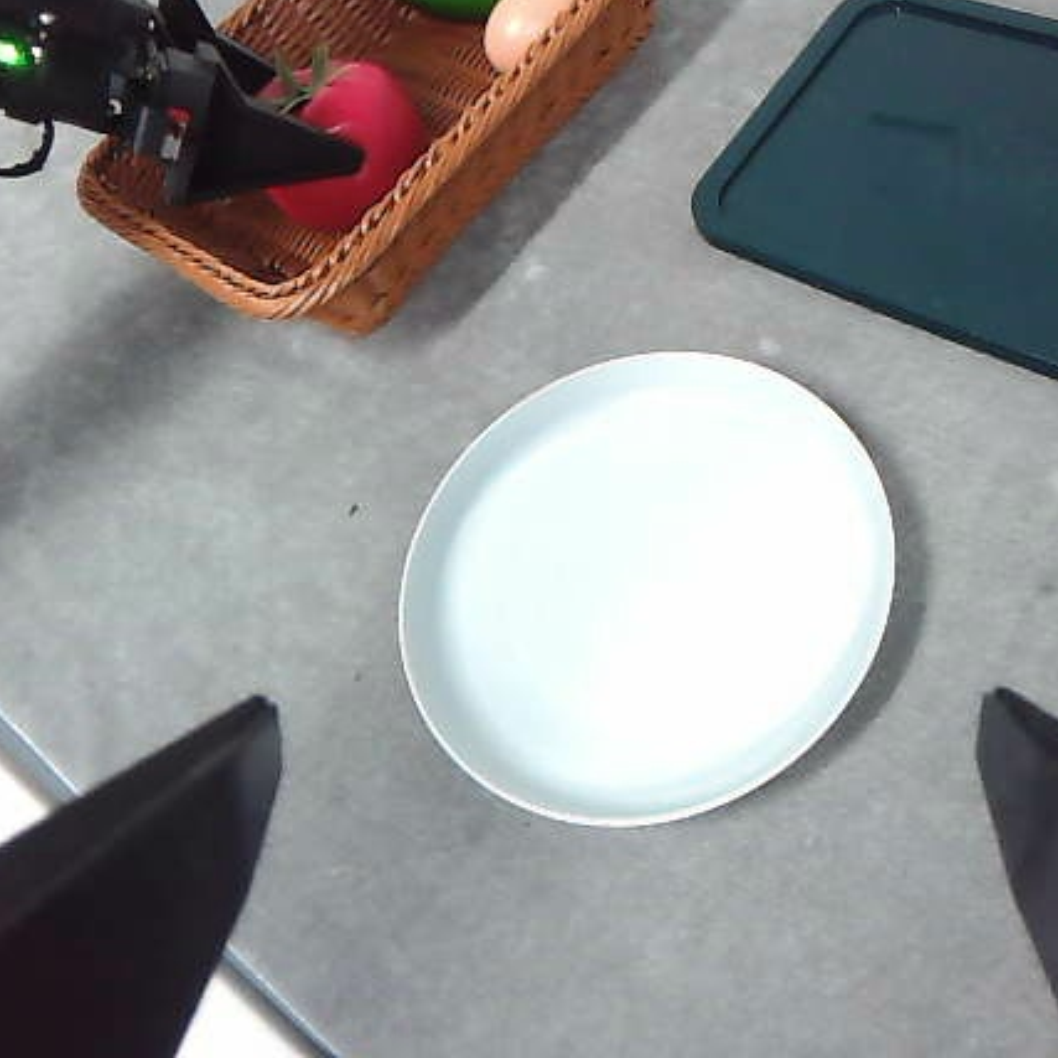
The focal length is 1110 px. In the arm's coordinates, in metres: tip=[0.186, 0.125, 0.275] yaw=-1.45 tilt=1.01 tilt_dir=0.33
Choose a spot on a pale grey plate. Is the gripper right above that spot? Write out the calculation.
Pale grey plate: pixel (647, 588)
Spot straight below the gripper: (904, 1046)
Offset right in the picture ≈ -0.071 m
Offset up in the picture ≈ 0.151 m
Picture right, in the arm's axes = (cos(yaw), sin(yaw)) = (cos(-1.45), sin(-1.45)) = (0.121, -0.993)
Picture up, in the arm's axes = (-sin(yaw), cos(yaw)) = (0.993, 0.121)
Move = offset right * picture right + offset up * picture up = -0.071 * (0.121, -0.993) + 0.151 * (0.993, 0.121) = (0.141, 0.089) m
New position = tip + move = (0.186, 0.125) + (0.141, 0.089) = (0.327, 0.214) m
Distance to move = sqrt(0.141^2 + 0.089^2) = 0.167 m
Lined up (within 0.02 m)? 0.167 >= 0.02, so no
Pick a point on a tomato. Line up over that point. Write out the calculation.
Tomato: pixel (367, 117)
Spot straight below the gripper: (904, 1046)
Offset right in the picture ≈ -0.177 m
Offset up in the picture ≈ 0.366 m
Picture right, in the arm's axes = (cos(yaw), sin(yaw)) = (cos(-1.45), sin(-1.45)) = (0.121, -0.993)
Picture up, in the arm's axes = (-sin(yaw), cos(yaw)) = (0.993, 0.121)
Move = offset right * picture right + offset up * picture up = -0.177 * (0.121, -0.993) + 0.366 * (0.993, 0.121) = (0.342, 0.220) m
New position = tip + move = (0.186, 0.125) + (0.342, 0.220) = (0.528, 0.345) m
Distance to move = sqrt(0.342^2 + 0.220^2) = 0.407 m
Lined up before moving (within 0.02 m)? 0.407 >= 0.02, so no
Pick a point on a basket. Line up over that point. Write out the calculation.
Basket: pixel (439, 194)
Spot straight below the gripper: (904, 1046)
Offset right in the picture ≈ -0.153 m
Offset up in the picture ≈ 0.337 m
Picture right, in the arm's axes = (cos(yaw), sin(yaw)) = (cos(-1.45), sin(-1.45)) = (0.121, -0.993)
Picture up, in the arm's axes = (-sin(yaw), cos(yaw)) = (0.993, 0.121)
Move = offset right * picture right + offset up * picture up = -0.153 * (0.121, -0.993) + 0.337 * (0.993, 0.121) = (0.316, 0.193) m
New position = tip + move = (0.186, 0.125) + (0.316, 0.193) = (0.502, 0.318) m
Distance to move = sqrt(0.316^2 + 0.193^2) = 0.370 m
Lined up before moving (within 0.02 m)? 0.370 >= 0.02, so no
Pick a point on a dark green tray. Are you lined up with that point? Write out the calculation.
Dark green tray: pixel (1056, 204)
Spot straight below the gripper: (904, 1046)
Offset right in the picture ≈ 0.101 m
Offset up in the picture ≈ 0.295 m
Picture right, in the arm's axes = (cos(yaw), sin(yaw)) = (cos(-1.45), sin(-1.45)) = (0.121, -0.993)
Picture up, in the arm's axes = (-sin(yaw), cos(yaw)) = (0.993, 0.121)
Move = offset right * picture right + offset up * picture up = 0.101 * (0.121, -0.993) + 0.295 * (0.993, 0.121) = (0.305, -0.065) m
New position = tip + move = (0.186, 0.125) + (0.305, -0.065) = (0.491, 0.060) m
Distance to move = sqrt(0.305^2 + (-0.065)^2) = 0.312 m
Lined up (within 0.02 m)? 0.312 >= 0.02, so no
